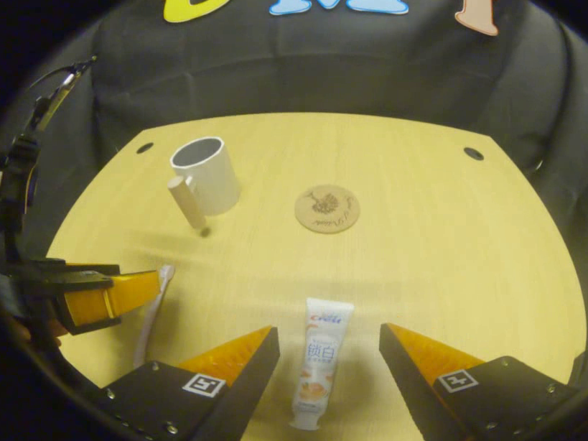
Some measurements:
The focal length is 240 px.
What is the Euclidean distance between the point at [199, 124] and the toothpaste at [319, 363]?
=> Approx. 0.726 meters.
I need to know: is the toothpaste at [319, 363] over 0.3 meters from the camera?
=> No.
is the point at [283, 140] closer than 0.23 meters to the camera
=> No.
